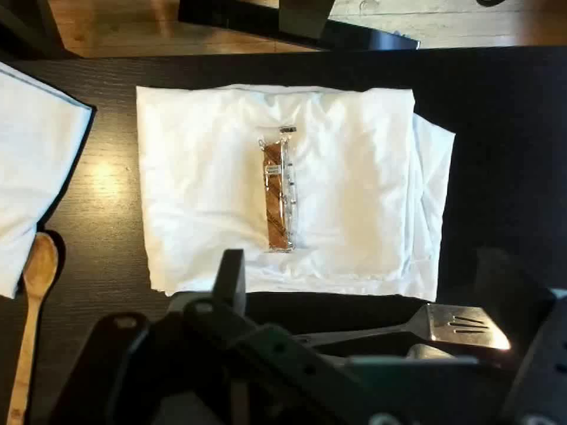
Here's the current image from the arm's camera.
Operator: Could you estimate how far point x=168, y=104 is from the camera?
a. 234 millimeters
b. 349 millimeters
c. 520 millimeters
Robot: c
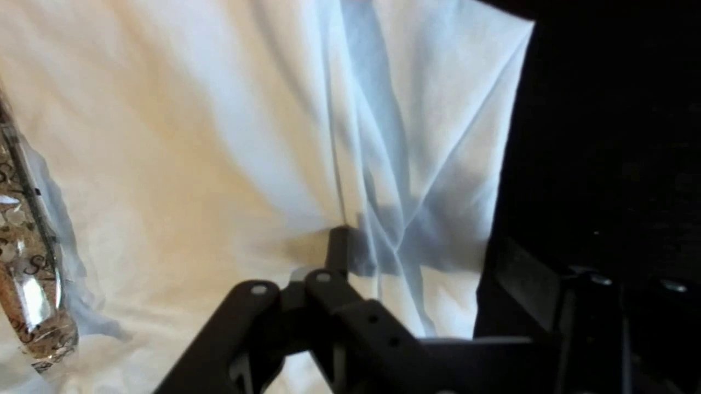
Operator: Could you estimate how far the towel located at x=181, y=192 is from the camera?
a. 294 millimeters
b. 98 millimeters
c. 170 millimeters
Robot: c
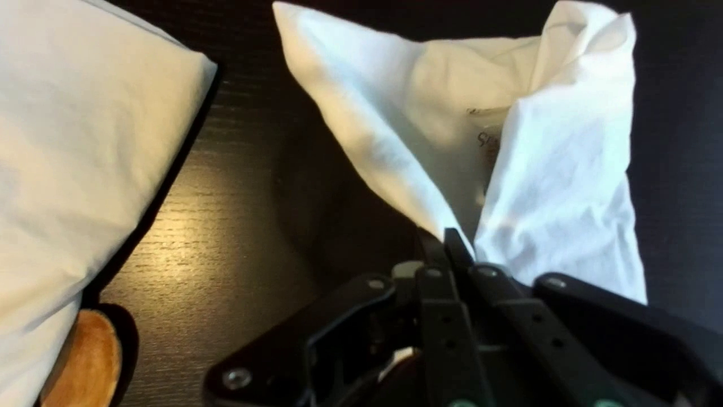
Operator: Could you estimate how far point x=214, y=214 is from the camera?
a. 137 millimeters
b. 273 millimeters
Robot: b
